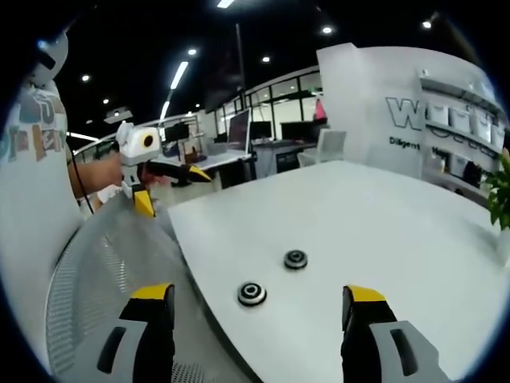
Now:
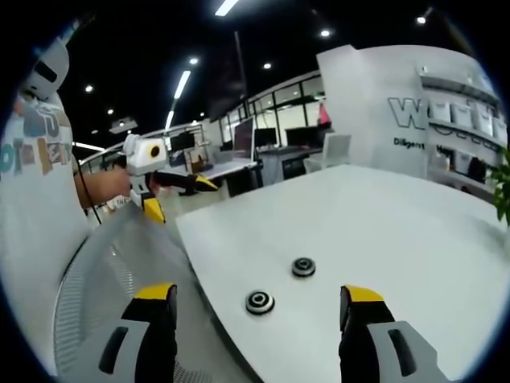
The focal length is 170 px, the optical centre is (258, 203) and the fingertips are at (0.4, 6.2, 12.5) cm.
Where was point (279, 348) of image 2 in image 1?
[272, 341]
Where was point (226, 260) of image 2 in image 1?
[218, 251]
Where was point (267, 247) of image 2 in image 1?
[259, 239]
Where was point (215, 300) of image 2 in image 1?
[208, 292]
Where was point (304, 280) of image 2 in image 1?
[296, 272]
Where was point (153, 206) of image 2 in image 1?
[143, 199]
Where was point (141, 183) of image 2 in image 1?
[133, 174]
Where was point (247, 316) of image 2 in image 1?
[239, 308]
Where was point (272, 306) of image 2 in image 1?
[264, 298]
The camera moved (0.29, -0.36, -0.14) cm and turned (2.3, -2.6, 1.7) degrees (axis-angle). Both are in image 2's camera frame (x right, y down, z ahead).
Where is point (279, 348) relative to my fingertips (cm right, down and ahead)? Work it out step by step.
Match in image 1: (272, 341)
Lens distortion: too large to triangulate
Estimated depth: about 15.8 cm
Right of the camera: about 2.7 cm
Down from the camera: about 18.7 cm
Offset = (right, down, depth) - fingertips = (2.7, 18.7, 15.8) - (0.4, 6.2, 12.5) = (2.3, 12.5, 3.3) cm
Would closing now pinch that exact spot? no
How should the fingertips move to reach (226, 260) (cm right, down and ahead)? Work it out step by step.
Match in image 1: (218, 251)
Lens distortion: small
With the camera's turn undone = (218, 251) rotated by (-2.3, 2.6, -1.7) degrees = (227, 259)
Disparity in x = 227 - 226 = 1 px, too small to triangulate
Estimated depth: about 35.0 cm
Right of the camera: about -6.9 cm
Down from the camera: about 12.3 cm
Offset = (right, down, depth) - fingertips = (-6.9, 12.3, 35.0) - (0.4, 6.2, 12.5) = (-7.3, 6.1, 22.5) cm
Would closing now pinch that exact spot? no
